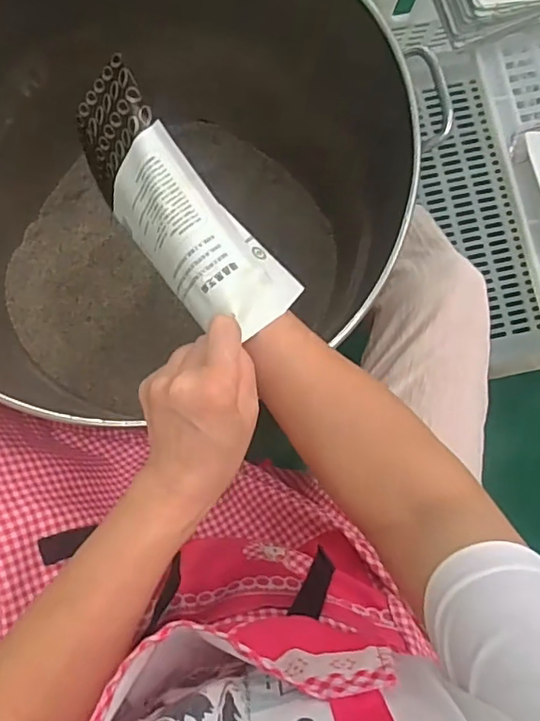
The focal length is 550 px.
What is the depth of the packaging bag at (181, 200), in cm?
39.9
